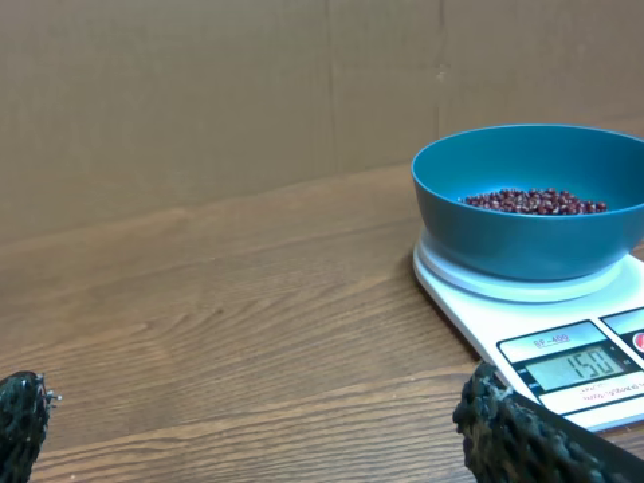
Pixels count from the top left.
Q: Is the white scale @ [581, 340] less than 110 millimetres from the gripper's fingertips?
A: No.
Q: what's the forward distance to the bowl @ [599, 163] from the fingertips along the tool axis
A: 269 millimetres.
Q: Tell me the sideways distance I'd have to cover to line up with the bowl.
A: Right by 271 millimetres.
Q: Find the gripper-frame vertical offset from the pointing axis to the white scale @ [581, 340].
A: Down by 105 millimetres.
